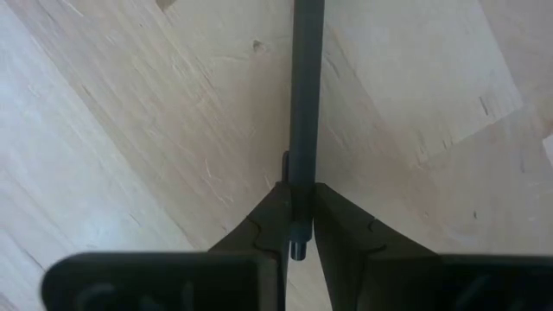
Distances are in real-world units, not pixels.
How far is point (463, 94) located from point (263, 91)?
74mm

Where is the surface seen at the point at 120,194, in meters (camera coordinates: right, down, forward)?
(-0.066, 0.017, 0.119)

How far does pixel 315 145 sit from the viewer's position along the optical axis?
3.92 inches

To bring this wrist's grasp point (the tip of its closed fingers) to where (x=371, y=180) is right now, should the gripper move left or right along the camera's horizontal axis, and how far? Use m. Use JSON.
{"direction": "right", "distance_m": 0.028}

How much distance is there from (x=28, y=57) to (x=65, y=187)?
0.053 metres

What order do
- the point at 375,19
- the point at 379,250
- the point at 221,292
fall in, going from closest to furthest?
the point at 221,292 → the point at 379,250 → the point at 375,19

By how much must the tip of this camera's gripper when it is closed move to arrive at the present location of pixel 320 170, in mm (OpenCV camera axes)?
(8, -12, 3)

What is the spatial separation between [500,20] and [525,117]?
3.6 cm

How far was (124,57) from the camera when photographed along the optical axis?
10.5 cm

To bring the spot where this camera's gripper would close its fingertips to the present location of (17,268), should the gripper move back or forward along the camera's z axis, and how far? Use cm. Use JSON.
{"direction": "forward", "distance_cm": 2.1}

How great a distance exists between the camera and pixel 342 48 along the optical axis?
101 mm

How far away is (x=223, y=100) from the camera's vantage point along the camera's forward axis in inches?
4.23

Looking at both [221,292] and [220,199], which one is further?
[220,199]

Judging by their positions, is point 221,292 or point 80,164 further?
point 80,164

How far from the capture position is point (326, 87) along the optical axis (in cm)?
10.4

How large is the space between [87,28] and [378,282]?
12.6 cm

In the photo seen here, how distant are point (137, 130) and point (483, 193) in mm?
140

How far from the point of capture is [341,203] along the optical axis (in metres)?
0.085

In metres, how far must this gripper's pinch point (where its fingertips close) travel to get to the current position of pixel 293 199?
0.009

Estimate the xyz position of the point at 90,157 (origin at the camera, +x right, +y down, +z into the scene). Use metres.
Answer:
(-0.077, 0.001, 0.116)

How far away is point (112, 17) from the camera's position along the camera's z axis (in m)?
0.102

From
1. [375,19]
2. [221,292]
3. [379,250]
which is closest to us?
[221,292]

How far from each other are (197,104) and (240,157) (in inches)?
1.04

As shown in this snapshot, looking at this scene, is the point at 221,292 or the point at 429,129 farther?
the point at 429,129

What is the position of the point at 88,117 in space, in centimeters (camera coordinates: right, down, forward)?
(-7.5, -1.5, 11.2)

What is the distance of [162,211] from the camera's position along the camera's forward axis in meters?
0.120

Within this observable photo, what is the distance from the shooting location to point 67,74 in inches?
4.25
